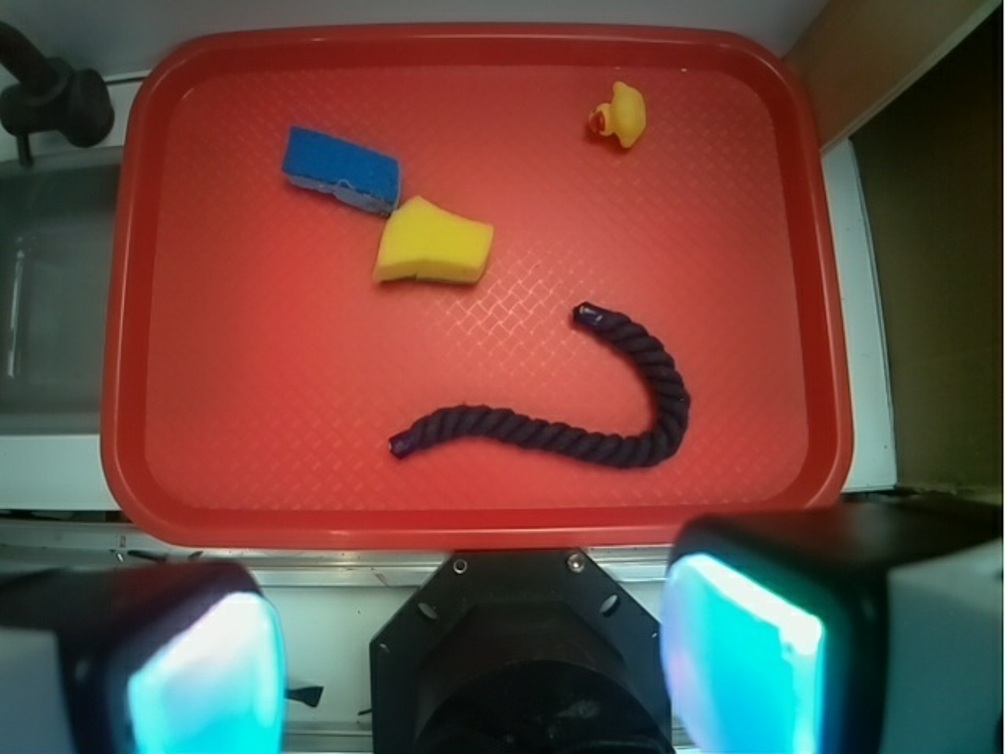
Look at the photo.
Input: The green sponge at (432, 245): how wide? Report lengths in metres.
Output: 0.038 metres, roughly.
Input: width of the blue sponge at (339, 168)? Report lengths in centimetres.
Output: About 2.9 centimetres across.
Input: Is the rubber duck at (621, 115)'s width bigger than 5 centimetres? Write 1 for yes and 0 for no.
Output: 0
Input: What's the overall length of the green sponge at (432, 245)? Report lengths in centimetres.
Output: 5.6 centimetres end to end.
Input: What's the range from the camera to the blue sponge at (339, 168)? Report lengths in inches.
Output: About 10.8 inches.
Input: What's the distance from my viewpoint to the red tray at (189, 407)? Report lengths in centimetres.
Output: Close to 28.5 centimetres.
